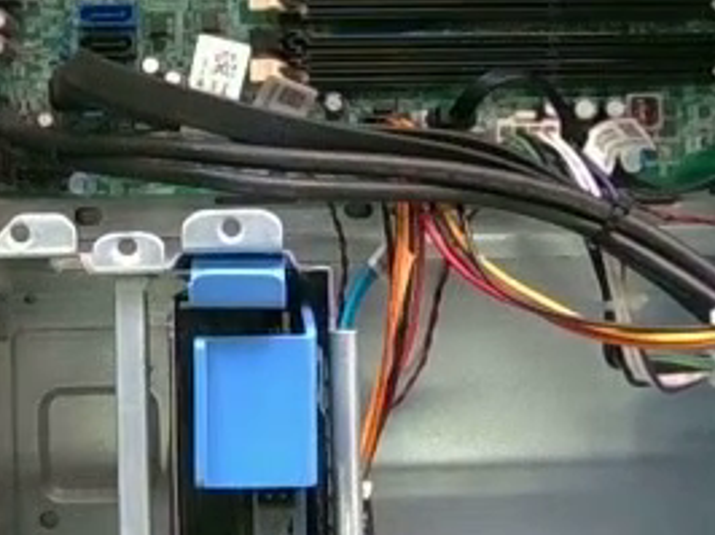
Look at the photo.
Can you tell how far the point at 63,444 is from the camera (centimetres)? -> 32.8 centimetres
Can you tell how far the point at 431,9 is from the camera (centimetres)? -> 31.9 centimetres
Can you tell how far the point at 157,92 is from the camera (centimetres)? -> 25.2 centimetres
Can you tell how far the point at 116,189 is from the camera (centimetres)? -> 31.8 centimetres
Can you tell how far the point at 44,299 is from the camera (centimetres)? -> 32.7 centimetres
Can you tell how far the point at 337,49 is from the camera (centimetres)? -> 31.5 centimetres
